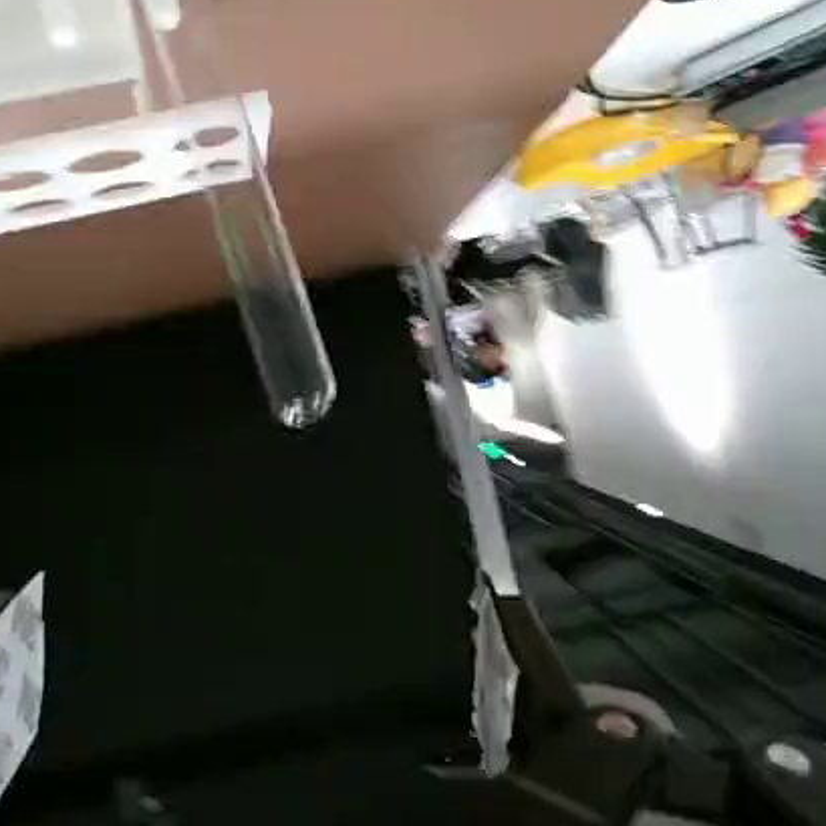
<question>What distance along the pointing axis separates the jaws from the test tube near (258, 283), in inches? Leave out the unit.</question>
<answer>3.2</answer>
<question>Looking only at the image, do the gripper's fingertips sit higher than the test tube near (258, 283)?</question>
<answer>no</answer>
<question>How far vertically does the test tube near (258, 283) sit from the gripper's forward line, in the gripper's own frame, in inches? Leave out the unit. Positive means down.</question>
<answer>-2.4</answer>
